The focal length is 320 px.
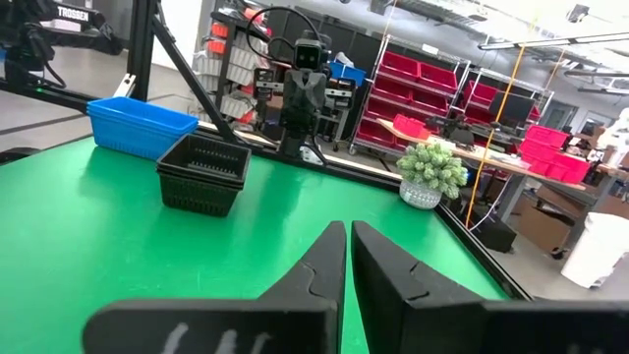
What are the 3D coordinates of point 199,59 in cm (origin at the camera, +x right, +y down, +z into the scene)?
(-95.7, -98.0, 258.9)

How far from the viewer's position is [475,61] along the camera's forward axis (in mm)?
4329

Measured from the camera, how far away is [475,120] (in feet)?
12.374

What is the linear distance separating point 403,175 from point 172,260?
0.506 m

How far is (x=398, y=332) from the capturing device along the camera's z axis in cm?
6.3

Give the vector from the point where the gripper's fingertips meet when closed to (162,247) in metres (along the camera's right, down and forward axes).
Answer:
(-0.177, 0.055, 0.236)

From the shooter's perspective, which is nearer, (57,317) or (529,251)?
(57,317)

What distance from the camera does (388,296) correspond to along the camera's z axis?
6.8 centimetres

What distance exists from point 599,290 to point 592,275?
0.400 feet

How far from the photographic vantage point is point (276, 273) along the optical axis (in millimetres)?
360

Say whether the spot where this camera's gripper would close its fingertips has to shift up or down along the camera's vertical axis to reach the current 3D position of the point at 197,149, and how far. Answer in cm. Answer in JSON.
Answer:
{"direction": "up", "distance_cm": 6.8}

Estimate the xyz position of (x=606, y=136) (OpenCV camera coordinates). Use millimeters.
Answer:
(2519, -380, 2747)

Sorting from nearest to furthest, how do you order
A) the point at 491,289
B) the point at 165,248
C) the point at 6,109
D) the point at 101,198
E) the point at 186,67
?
1. the point at 165,248
2. the point at 101,198
3. the point at 491,289
4. the point at 186,67
5. the point at 6,109

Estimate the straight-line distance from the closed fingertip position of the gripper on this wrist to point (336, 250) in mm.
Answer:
28

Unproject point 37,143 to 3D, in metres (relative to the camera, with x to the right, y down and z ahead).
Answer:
(-2.000, -0.265, 2.268)

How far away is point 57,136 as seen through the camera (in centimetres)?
246.2

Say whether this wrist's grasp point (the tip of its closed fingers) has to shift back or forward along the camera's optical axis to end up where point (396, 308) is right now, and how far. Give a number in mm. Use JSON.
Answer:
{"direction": "back", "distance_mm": 46}

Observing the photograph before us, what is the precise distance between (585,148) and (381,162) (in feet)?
6.496

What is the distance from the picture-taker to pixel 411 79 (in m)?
3.764

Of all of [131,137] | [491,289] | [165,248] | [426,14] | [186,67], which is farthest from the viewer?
[426,14]

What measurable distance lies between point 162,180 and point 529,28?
4838 mm

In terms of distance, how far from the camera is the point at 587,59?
12.882ft

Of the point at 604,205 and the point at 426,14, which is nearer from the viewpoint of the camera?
the point at 604,205

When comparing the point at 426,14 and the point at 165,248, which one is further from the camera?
the point at 426,14

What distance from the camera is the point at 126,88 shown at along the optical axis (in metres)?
0.645

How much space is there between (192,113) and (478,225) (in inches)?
102.37

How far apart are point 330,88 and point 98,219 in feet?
1.317
